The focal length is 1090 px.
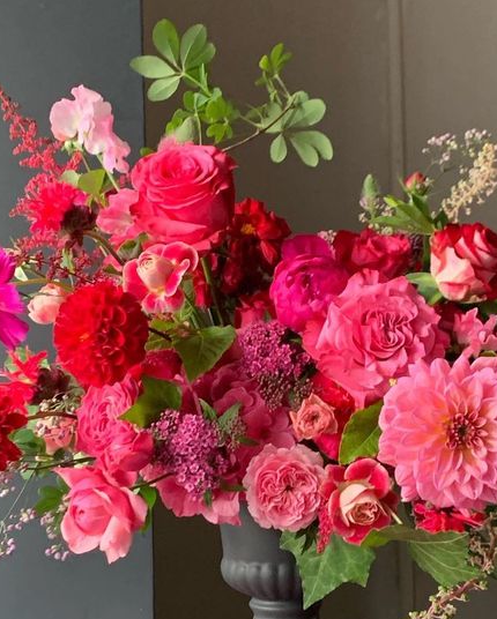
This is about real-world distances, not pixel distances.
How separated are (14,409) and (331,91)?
38.5 inches

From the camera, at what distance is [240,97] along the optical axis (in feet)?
5.57

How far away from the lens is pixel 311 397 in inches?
36.0

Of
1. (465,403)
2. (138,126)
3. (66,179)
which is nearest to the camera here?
(465,403)

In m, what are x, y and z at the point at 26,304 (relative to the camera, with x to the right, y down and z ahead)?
(-0.20, 0.00, 0.97)

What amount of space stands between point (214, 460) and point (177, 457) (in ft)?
0.10

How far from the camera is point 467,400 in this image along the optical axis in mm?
816

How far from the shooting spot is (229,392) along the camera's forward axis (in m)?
0.94

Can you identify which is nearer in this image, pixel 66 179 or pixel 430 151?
pixel 66 179

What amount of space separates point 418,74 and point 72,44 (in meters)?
0.64

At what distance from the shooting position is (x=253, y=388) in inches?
36.9

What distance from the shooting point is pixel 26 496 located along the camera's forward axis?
4.22ft

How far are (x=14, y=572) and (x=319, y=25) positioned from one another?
3.15ft

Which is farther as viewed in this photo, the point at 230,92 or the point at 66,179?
the point at 230,92

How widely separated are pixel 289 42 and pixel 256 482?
99cm

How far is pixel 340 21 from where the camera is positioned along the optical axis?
1.74 meters

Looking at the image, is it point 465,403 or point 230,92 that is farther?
point 230,92

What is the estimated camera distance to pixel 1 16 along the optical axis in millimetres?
1312

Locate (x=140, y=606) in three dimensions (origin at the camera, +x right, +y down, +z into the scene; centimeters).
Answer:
(-13, 35, 129)

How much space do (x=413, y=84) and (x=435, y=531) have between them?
104 centimetres

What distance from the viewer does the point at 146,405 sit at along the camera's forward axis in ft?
2.96

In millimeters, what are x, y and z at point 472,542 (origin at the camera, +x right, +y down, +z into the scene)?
(185, 193, 895)

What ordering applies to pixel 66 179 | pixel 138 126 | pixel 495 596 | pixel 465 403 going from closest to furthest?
1. pixel 465 403
2. pixel 66 179
3. pixel 138 126
4. pixel 495 596
